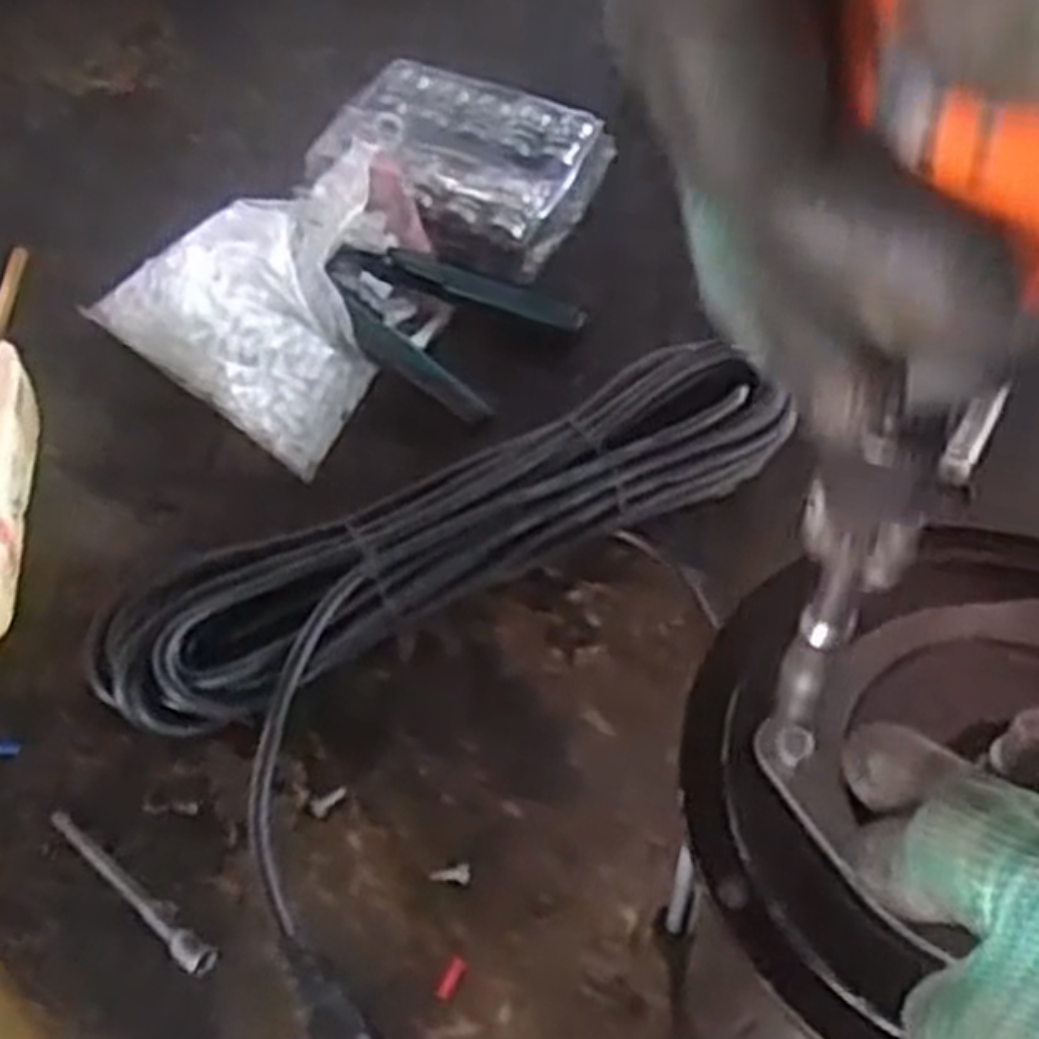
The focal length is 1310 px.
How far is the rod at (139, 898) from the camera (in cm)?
54.9
